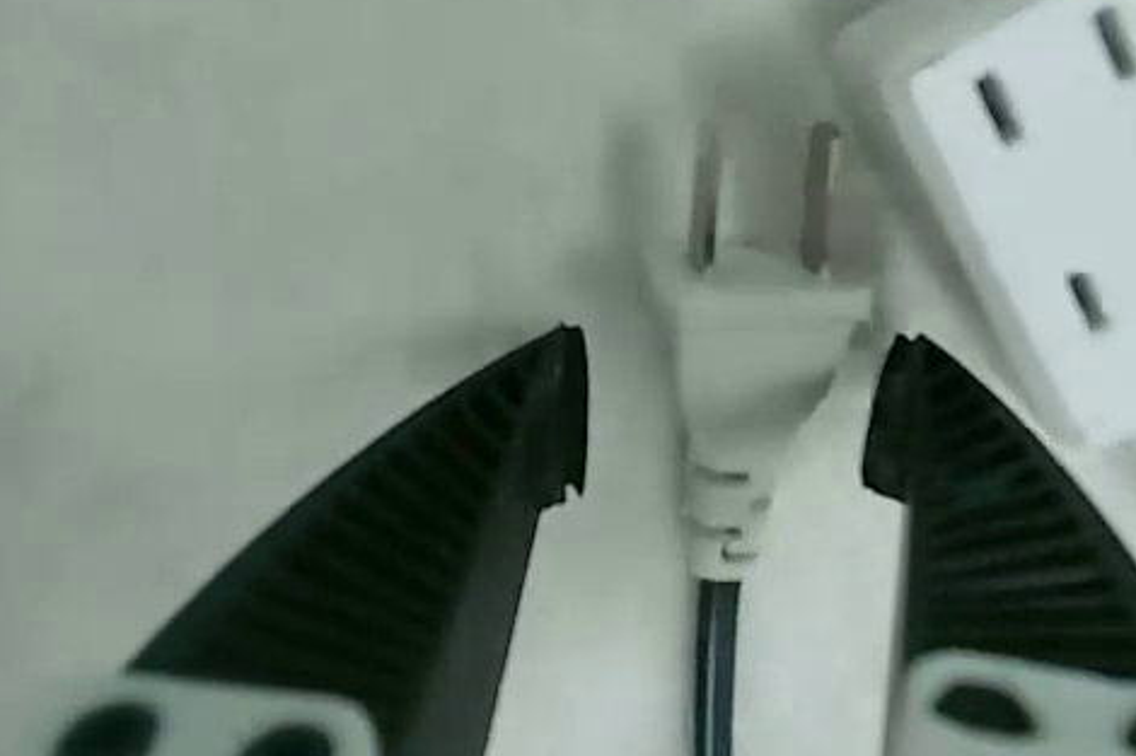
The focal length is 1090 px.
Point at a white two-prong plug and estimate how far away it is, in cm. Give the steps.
Location: (764, 320)
Opposite edges: (672, 361), (851, 337)
Size in pixels = √((851 − 672)² + (361 − 337)²) = 181 px
True size ≈ 2.0 cm
Depth = focal length × true size / size in pixels = 1090 × 2.0 / 181 = 12.0 cm
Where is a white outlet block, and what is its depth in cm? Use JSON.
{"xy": [1033, 83], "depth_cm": 9.8}
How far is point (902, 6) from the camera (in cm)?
11.4
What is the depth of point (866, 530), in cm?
13.2
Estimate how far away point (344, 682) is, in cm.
8.3
